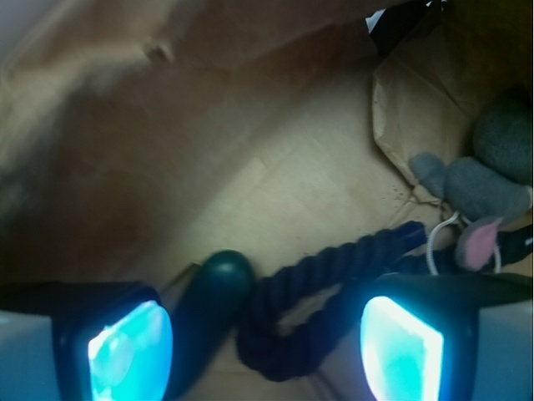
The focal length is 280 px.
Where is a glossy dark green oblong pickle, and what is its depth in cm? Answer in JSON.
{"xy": [218, 294], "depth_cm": 11.6}
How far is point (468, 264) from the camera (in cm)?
10.7
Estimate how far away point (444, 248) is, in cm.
12.6
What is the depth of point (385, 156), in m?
0.14
